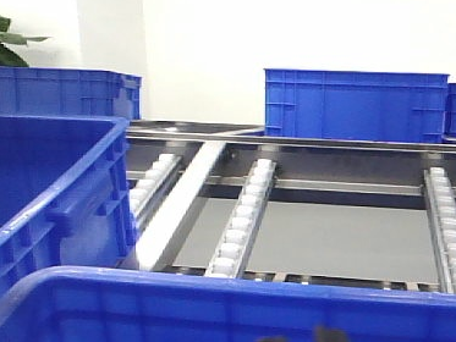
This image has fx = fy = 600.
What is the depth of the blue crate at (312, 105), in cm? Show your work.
True size ≈ 38.6 cm
Edge pixels: (266, 103), (444, 108)
Size in the image = √((444 - 266)² + (108 - 103)²) = 178 px
Distance from the camera = focal length · true size / size in the image = 600 · 38.6 / 178 = 130.1 cm
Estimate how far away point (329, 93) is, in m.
1.296
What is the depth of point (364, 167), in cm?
100.4
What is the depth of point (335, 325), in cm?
40.3
